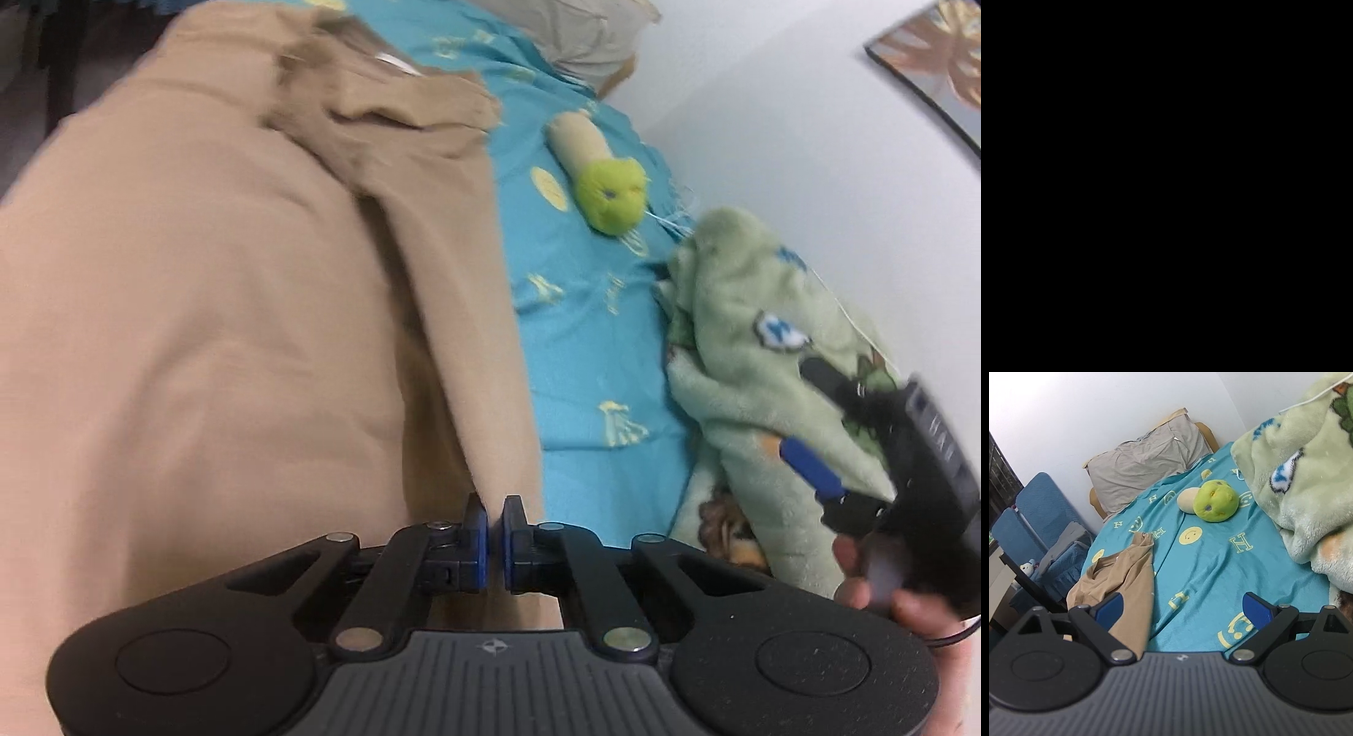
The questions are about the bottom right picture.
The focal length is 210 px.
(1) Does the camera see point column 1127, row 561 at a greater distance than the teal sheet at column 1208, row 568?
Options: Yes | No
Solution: Yes
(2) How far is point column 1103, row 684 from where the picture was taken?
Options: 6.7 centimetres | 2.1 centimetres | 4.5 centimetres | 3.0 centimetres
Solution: 4.5 centimetres
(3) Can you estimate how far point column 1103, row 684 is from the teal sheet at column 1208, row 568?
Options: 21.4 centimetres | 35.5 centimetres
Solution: 35.5 centimetres
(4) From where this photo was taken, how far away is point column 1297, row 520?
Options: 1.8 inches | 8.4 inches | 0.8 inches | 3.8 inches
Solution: 8.4 inches
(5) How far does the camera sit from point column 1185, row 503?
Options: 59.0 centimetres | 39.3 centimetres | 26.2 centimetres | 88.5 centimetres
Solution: 59.0 centimetres
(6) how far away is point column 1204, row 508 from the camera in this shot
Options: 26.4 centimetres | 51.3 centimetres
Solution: 51.3 centimetres
